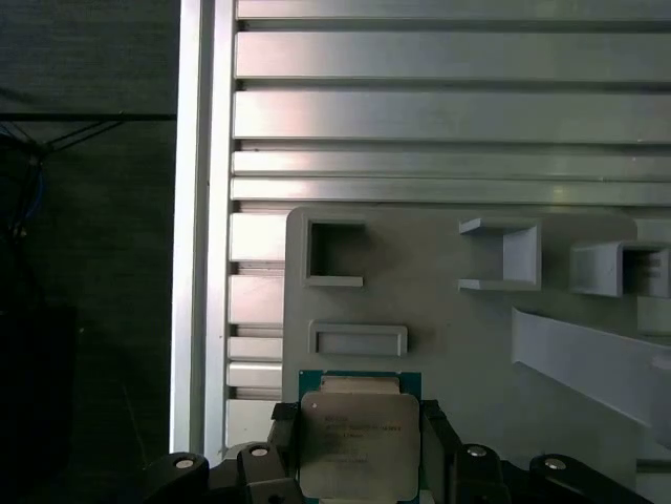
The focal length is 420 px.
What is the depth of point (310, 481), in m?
0.147
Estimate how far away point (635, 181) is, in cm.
26.3
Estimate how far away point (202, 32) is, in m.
0.272
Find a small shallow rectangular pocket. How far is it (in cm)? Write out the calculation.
Pixel: (358, 339)
Endpoints: (309, 337), (406, 341)
Size in pixels = sqrt((406 - 309)^2 + (341 - 337)^2) = 97 px
True size: about 5.8 cm
Distance from the camera = focal length * true size / size in pixels = 420 * 5.8 / 97 = 25.1 cm
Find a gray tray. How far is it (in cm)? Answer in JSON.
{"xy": [461, 341], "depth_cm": 25.5}
